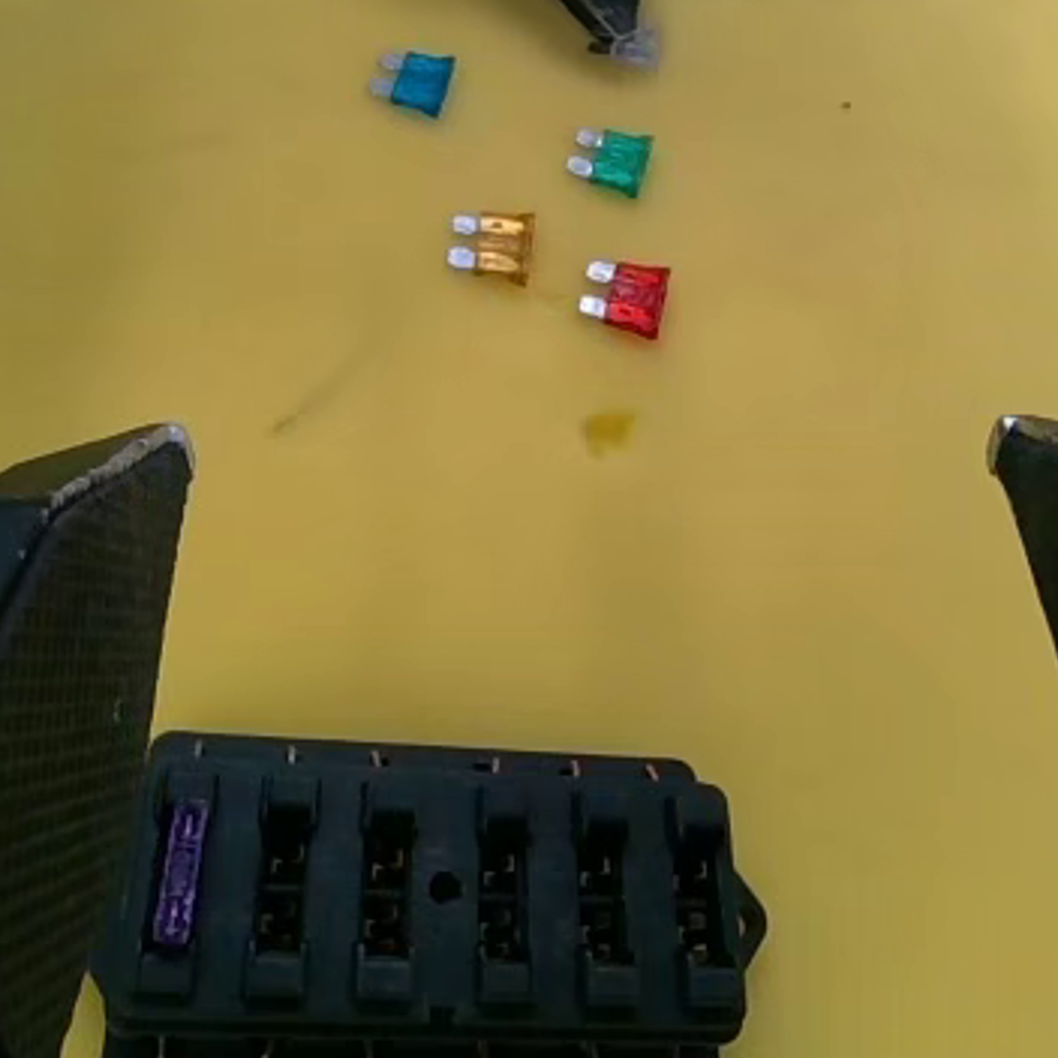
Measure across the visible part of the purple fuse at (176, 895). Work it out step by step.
Physical size ≈ 1.9 cm
Edges: (169, 948), (191, 799)
Apparent size = √((191 - 169)² + (948 - 799)²) = 151 px
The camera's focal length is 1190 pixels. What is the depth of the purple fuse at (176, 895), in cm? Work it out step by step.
Depth = focal length × physical size / apparent size = 1190 × 1.9 / 151 = 15.0 cm
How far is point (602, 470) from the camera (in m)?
0.25
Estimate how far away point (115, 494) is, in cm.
8.4
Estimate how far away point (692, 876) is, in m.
0.18
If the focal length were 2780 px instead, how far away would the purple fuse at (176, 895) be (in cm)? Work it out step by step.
Depth = focal length × physical size / apparent size = 2780 × 1.9 / 151 = 35.0 cm
